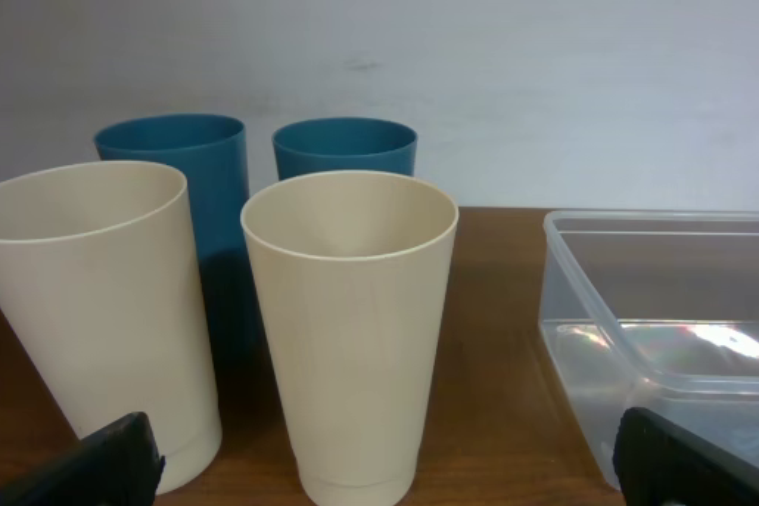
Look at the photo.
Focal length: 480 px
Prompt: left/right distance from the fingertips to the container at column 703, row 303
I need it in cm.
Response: Roughly 26.8 cm to the right for the container at column 703, row 303.

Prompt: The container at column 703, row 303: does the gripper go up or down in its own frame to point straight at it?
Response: For pointing at the container at column 703, row 303, the required vertical shift in the gripper's own frame is down.

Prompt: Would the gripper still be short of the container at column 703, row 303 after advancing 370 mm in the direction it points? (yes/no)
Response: No.

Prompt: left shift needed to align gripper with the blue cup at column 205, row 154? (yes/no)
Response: Yes.

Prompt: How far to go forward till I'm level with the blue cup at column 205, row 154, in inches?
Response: Estimated 8.2 in.

